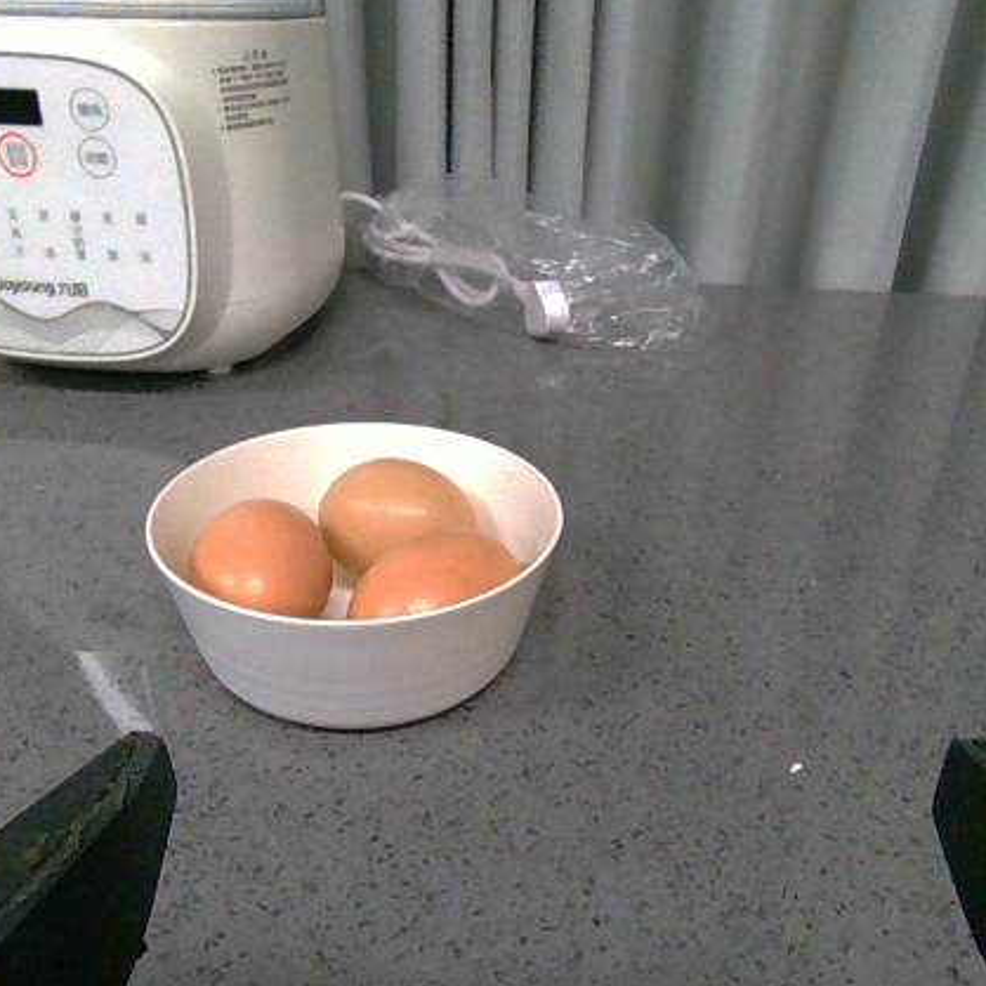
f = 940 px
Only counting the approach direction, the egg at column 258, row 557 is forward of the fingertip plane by 148 millimeters.
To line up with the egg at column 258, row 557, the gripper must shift left.
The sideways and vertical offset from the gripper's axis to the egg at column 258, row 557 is 65 millimeters to the left and 62 millimeters down.
